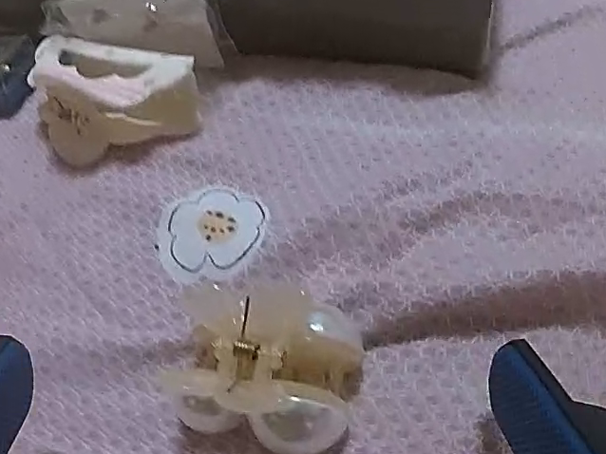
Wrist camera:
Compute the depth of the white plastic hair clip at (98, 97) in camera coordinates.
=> 195 mm
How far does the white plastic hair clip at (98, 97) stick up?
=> 23 mm
